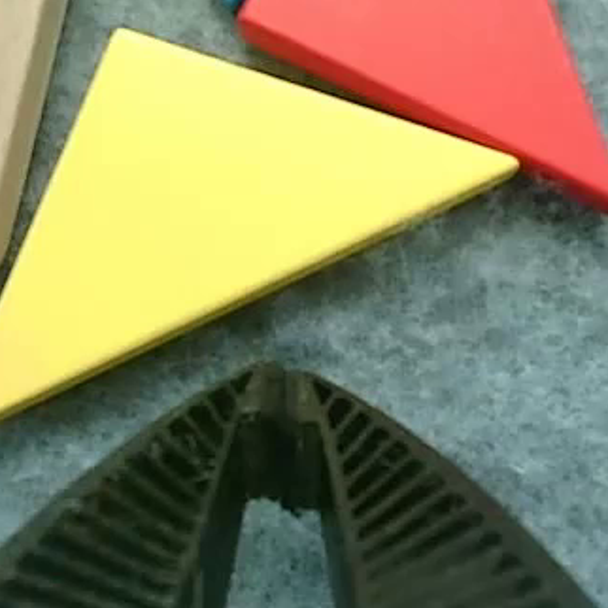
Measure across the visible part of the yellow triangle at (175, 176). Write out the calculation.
True size ≈ 4.7 cm
Edge pixels: (112, 43), (237, 305)
Size in pixels = √((237 − 112)² + (305 − 43)²) = 290 px
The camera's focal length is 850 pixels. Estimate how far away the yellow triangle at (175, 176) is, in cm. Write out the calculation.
Distance = focal length × true size ÷ size in pixels = 850 × 4.7 ÷ 290 = 13.8 cm
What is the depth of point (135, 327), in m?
0.128
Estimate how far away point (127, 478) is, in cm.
9.8
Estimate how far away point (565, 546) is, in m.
0.134
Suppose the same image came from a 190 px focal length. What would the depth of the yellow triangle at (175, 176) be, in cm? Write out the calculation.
Distance = focal length × true size ÷ size in pixels = 190 × 4.7 ÷ 290 = 3.1 cm
